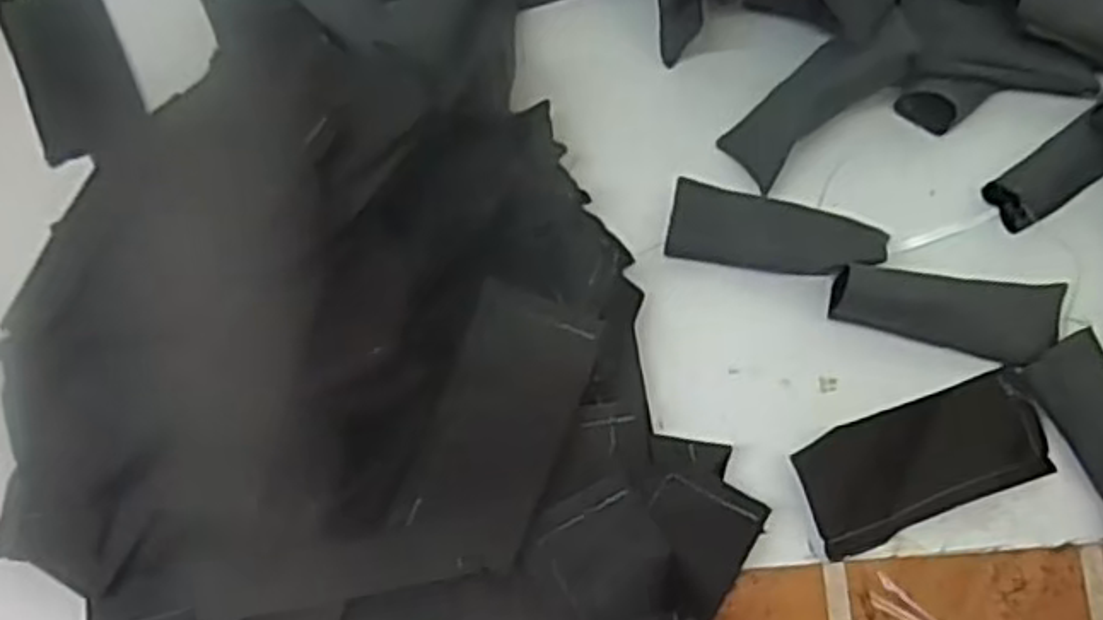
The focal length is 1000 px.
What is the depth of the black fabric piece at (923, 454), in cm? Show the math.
Edges: (808, 507), (1040, 419)
Actual size ≈ 11.0 cm
Size in pixels = √((1040 - 808)² + (507 - 419)²) = 248 px
Depth = focal length · actual size / size in pixels = 1000 · 11.0 / 248 = 44.4 cm
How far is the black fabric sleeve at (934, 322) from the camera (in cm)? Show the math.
Edges: (828, 305), (1059, 328)
Actual size ≈ 10.5 cm
Size in pixels = √((1059 - 828)² + (328 - 305)²) = 232 px
Depth = focal length · actual size / size in pixels = 1000 · 10.5 / 232 = 45.3 cm
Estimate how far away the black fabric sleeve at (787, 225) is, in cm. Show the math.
Edges: (670, 213), (886, 259)
Actual size ≈ 10.6 cm
Size in pixels = √((886 - 670)² + (259 - 213)²) = 221 px
Depth = focal length · actual size / size in pixels = 1000 · 10.6 / 221 = 48.0 cm
